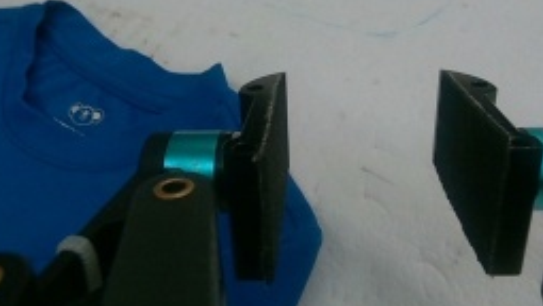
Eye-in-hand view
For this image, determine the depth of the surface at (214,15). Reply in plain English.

The depth is 24.3 centimeters.

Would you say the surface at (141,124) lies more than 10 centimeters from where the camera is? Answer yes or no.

yes

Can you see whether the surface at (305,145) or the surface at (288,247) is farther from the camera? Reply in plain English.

The surface at (305,145) is the more distant one.

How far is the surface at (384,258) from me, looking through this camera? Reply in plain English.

Depth: 15.5 centimeters.

